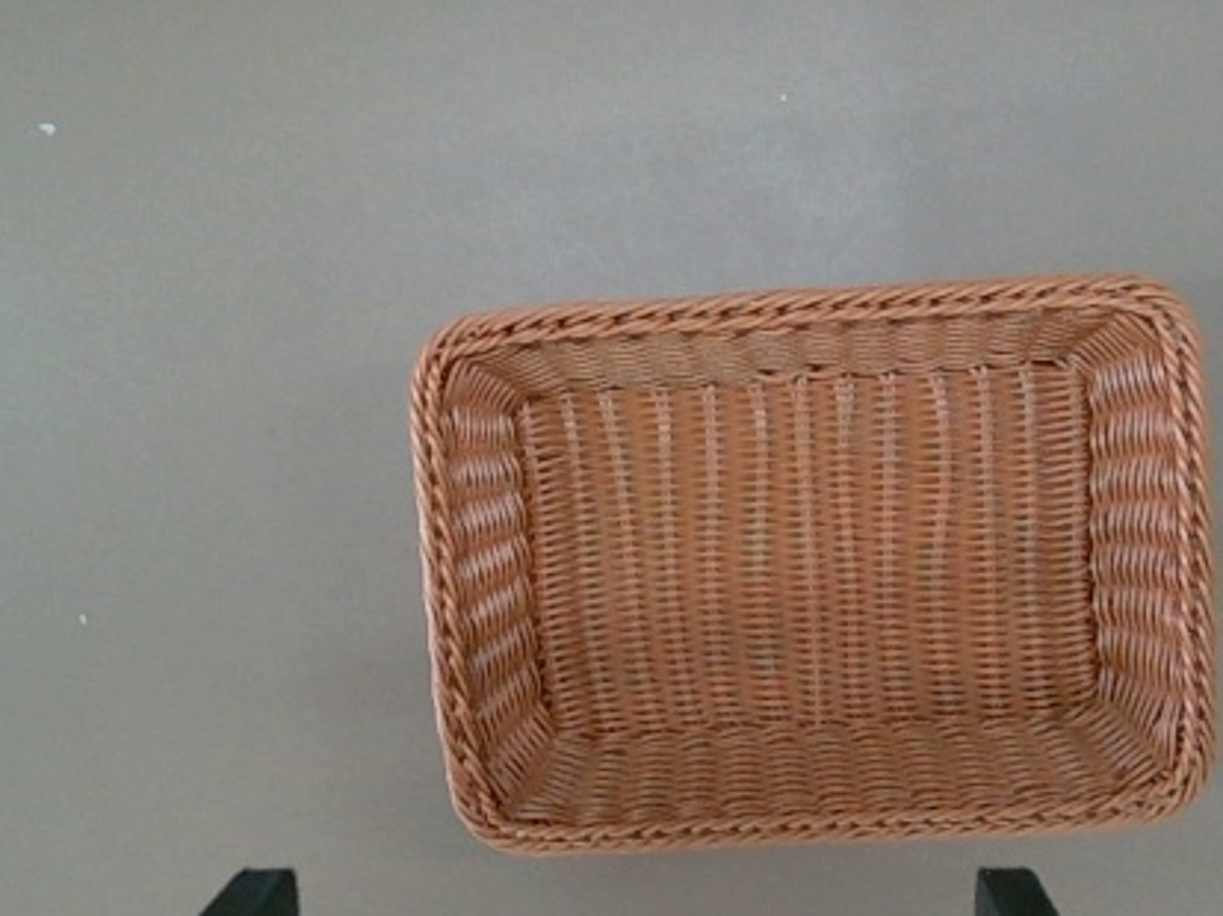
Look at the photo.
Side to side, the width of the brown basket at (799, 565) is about 24 centimetres.
